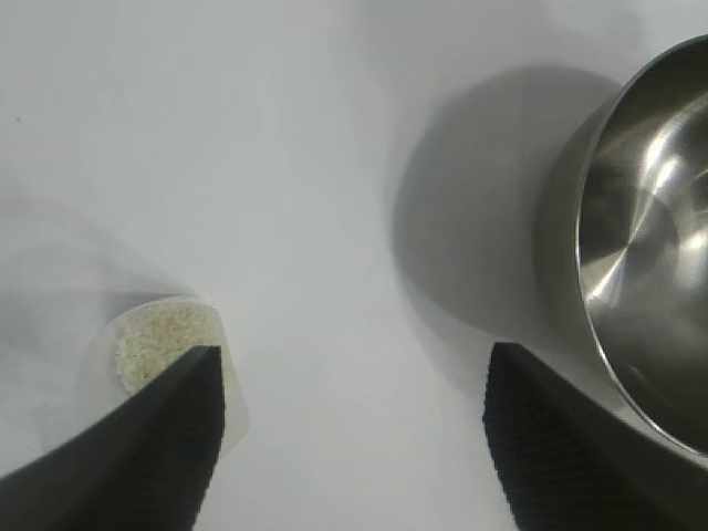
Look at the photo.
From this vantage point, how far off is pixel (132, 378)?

11.5 inches

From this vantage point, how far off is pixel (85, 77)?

11.5 inches

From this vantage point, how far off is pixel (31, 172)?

11.3 inches

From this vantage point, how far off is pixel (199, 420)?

4.2 inches

